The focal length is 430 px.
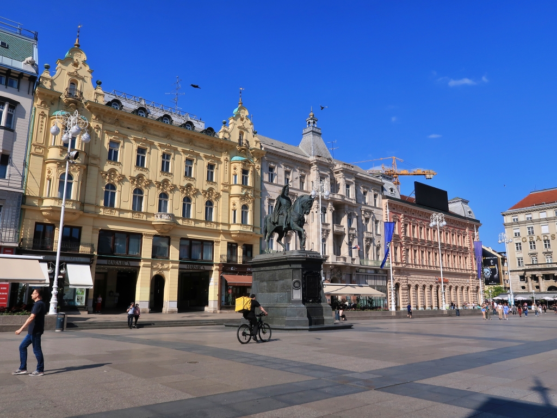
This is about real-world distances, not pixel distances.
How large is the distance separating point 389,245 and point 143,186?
29.7m

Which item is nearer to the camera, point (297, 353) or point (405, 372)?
point (405, 372)

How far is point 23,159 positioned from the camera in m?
32.8

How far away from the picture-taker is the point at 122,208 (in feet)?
123

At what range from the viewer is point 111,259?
3603 centimetres

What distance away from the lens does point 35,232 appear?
3256cm

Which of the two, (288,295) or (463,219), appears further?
(463,219)

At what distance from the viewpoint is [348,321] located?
32875 mm

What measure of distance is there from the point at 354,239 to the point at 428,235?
20044 mm

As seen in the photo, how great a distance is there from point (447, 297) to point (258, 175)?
141ft

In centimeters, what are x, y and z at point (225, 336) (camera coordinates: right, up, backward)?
(-217, -521, -1767)

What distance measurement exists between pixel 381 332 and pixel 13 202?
2735 centimetres

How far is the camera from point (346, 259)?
176ft

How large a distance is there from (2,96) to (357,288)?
3449cm

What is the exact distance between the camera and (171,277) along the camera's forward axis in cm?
3953

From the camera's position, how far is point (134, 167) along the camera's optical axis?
38938 mm

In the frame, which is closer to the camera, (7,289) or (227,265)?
(7,289)

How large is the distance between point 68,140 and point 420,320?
28090mm

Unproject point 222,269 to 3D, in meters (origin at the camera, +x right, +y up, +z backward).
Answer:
(-5.55, -5.93, -42.66)

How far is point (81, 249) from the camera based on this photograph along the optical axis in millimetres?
34188

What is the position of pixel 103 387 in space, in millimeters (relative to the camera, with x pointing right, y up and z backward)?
(-3054, -3121, -7555)

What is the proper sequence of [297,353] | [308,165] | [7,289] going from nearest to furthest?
[297,353] < [7,289] < [308,165]

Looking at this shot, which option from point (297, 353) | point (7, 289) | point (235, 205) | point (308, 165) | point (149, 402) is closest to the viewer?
point (149, 402)
